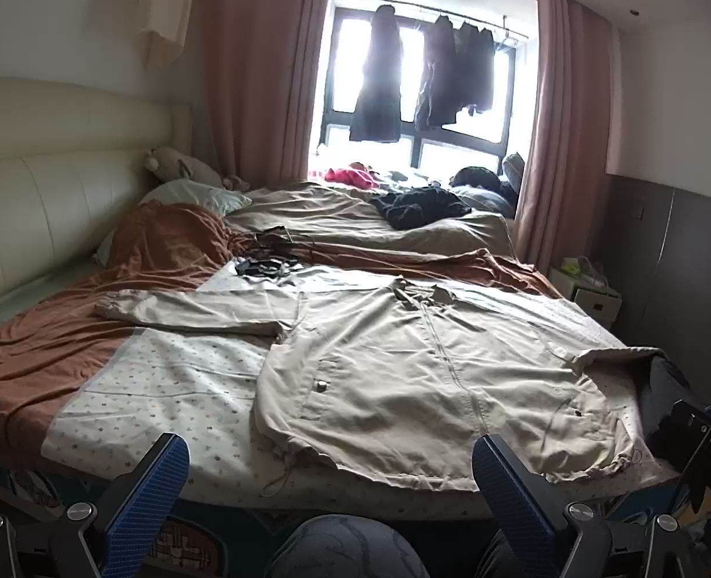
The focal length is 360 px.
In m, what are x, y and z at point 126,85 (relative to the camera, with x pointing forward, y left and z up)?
(1.228, 1.048, 1.023)

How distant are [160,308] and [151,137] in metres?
1.19

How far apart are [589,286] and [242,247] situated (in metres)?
1.78

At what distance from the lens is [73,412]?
336mm

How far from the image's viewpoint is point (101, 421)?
335 millimetres

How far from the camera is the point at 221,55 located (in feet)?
5.13

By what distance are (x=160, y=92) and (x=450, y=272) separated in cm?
178.5

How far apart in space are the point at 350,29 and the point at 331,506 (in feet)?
10.53

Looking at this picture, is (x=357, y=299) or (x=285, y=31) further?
(x=285, y=31)

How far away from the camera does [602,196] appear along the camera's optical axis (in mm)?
1843

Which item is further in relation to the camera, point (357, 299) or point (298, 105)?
point (298, 105)

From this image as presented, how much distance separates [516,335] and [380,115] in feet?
6.01

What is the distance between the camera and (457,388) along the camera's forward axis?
1.753 feet

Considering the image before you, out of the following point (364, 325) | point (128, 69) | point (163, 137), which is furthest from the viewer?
point (163, 137)

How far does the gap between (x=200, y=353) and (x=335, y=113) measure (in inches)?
104.05

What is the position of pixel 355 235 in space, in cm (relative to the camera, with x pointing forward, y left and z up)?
(133.5, -0.3, 20.4)

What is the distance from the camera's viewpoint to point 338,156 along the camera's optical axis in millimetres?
2653

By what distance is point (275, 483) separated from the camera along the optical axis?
0.34m

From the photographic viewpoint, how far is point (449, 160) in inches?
109.48

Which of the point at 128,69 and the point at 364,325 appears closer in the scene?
the point at 364,325

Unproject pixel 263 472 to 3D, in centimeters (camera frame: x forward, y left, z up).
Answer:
(34.3, 10.0, -20.0)

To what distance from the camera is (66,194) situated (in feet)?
2.67

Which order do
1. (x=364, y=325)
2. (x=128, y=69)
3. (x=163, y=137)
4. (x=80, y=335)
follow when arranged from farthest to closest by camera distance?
(x=163, y=137), (x=128, y=69), (x=364, y=325), (x=80, y=335)
